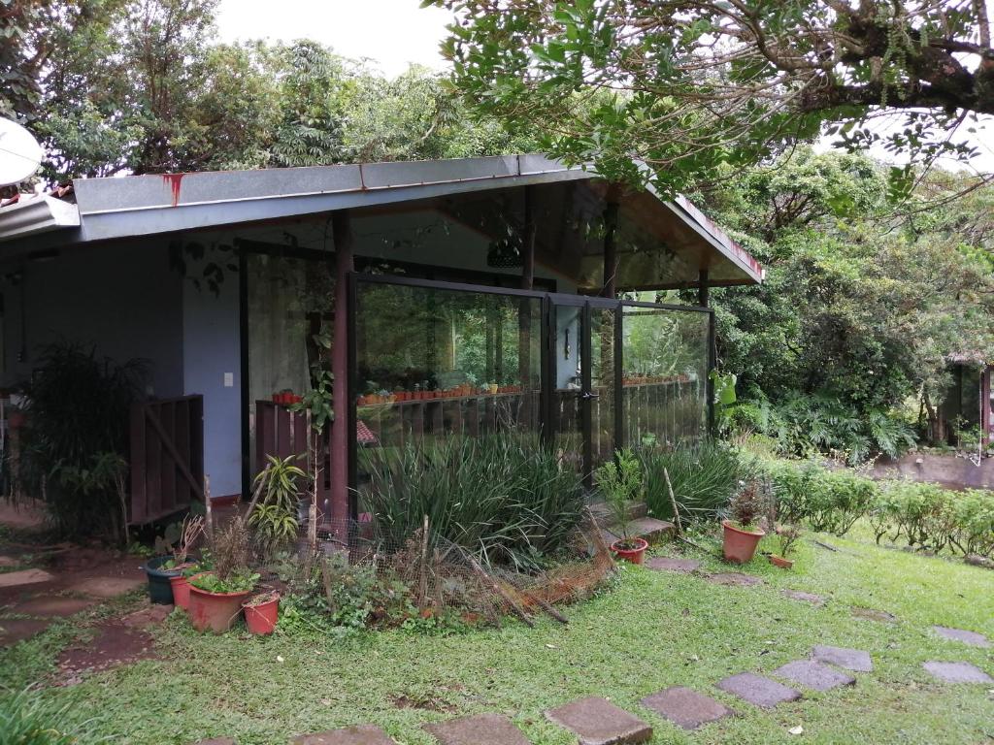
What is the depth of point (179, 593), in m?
4.305
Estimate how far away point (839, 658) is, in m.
4.156
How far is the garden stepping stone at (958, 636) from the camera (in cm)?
462.9
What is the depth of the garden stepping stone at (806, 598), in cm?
533.2
